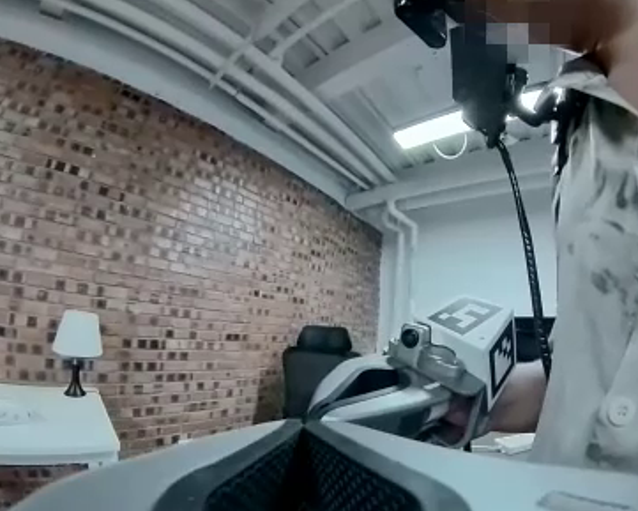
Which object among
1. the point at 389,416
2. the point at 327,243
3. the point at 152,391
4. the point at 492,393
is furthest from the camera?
the point at 327,243

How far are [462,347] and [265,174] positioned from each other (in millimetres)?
1836

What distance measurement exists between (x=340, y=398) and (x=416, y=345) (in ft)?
0.265

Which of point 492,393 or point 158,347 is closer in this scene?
point 492,393

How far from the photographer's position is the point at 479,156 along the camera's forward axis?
216.2 centimetres

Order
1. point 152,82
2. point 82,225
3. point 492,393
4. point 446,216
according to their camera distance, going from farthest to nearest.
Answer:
point 446,216 > point 152,82 > point 82,225 > point 492,393

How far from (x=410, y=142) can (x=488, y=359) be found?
1.658 meters

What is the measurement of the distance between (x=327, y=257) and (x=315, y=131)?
100.9cm

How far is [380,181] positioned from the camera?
243.3 centimetres

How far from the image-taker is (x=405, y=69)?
64.87 inches

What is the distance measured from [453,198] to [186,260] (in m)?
2.149

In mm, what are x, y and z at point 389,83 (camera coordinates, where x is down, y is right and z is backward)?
(-1249, 522, -1794)

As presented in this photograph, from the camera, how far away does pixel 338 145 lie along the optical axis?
194.8cm

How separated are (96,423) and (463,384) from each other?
100.0 centimetres

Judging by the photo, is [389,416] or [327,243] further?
[327,243]

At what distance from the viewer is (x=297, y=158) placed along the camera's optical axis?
2122 mm

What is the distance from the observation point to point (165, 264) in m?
1.220

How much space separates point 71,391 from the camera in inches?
27.83

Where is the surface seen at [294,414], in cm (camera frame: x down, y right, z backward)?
(88.9, -12.8, -132.2)

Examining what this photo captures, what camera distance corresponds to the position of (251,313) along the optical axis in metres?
1.605

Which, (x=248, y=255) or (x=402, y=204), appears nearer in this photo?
(x=248, y=255)

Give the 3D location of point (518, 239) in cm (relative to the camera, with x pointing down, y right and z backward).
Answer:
(-19.1, 183.6, -219.9)

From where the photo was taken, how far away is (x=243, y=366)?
1498 mm
